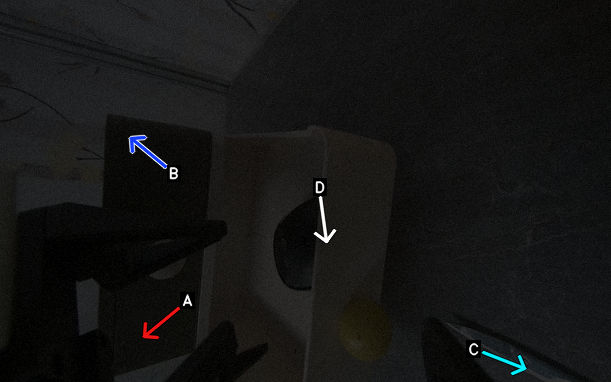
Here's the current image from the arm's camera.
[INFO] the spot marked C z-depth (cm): 15
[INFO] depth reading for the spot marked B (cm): 19
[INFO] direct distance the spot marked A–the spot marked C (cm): 28
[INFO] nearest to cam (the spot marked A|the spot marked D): spot marked D
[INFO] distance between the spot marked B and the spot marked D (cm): 16
